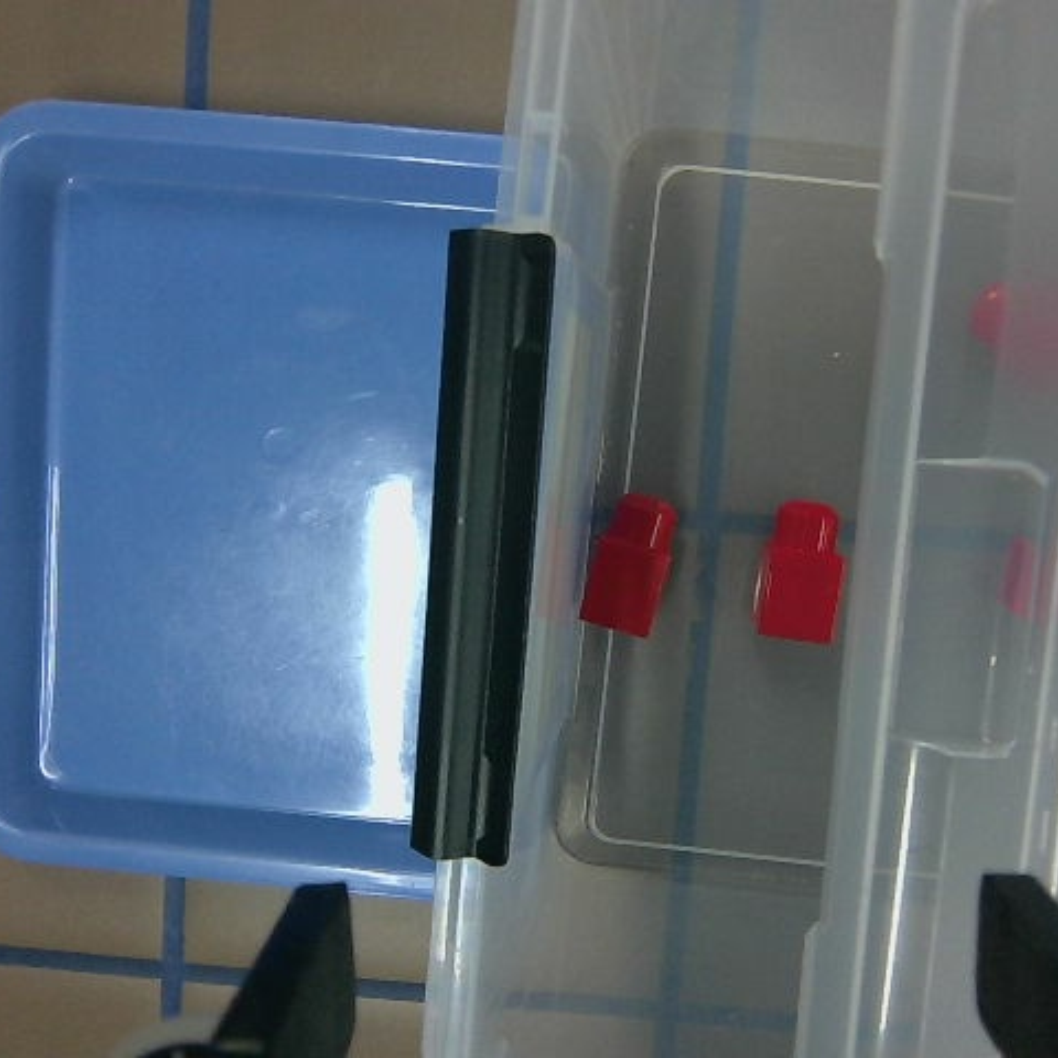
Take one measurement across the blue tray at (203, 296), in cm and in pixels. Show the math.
Actual span ≈ 32.7 cm
Opposite edges: (169, 871), (238, 116)
Span in the image = √((238 − 169)² + (871 − 116)²) = 758 px
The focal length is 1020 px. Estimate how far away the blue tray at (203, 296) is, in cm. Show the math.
Distance from the camera = focal length × actual span / span in the image = 1020 × 32.7 / 758 = 44.0 cm
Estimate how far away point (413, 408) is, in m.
0.452
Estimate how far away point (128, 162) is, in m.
0.435
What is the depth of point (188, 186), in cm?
44.4
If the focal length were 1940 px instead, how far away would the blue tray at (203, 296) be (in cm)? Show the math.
Distance from the camera = focal length × actual span / span in the image = 1940 × 32.7 / 758 = 83.7 cm
